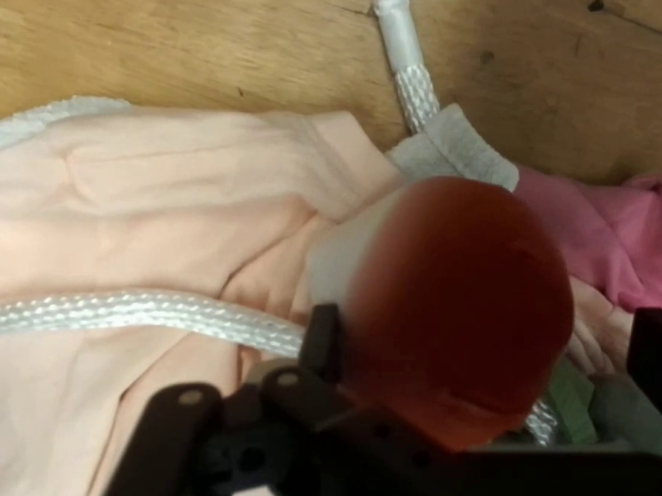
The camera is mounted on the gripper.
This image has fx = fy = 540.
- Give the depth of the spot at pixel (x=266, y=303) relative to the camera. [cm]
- 20.9 cm
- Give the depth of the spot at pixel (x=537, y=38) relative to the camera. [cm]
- 21.3 cm
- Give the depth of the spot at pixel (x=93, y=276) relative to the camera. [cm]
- 21.4 cm
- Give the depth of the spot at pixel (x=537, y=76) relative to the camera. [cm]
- 21.7 cm
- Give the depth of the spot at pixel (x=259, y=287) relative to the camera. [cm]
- 20.8 cm
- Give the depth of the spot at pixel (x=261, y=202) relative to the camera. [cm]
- 20.0 cm
